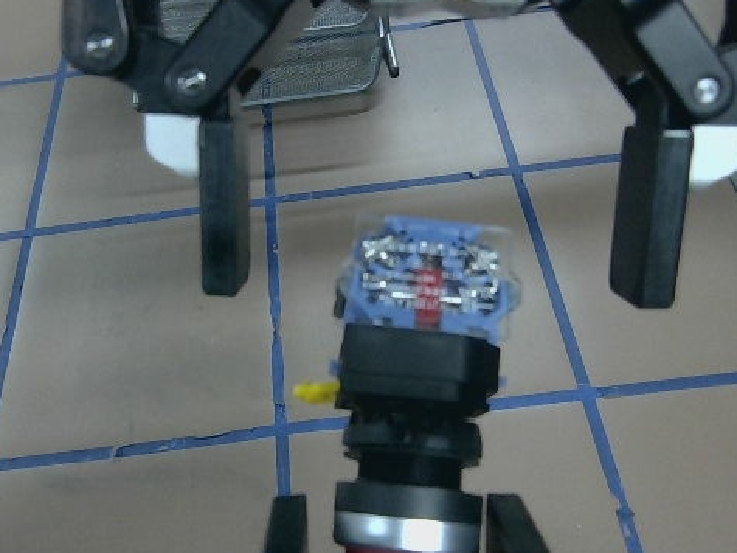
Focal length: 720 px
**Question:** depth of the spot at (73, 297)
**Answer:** 64.0 cm

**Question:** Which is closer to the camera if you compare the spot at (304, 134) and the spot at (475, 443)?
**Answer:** the spot at (475, 443)

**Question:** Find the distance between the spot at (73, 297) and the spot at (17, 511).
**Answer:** 19.2 cm

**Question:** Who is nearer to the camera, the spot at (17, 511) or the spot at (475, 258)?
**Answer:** the spot at (475, 258)

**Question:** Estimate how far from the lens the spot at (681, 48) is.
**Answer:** 13.8 cm

